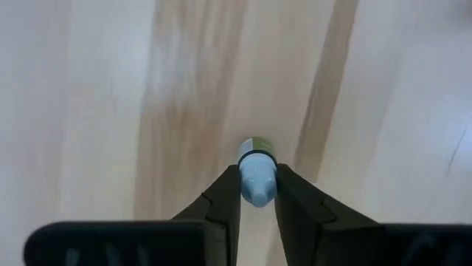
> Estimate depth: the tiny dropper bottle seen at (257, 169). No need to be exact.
4 inches
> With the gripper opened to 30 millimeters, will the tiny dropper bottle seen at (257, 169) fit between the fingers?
yes
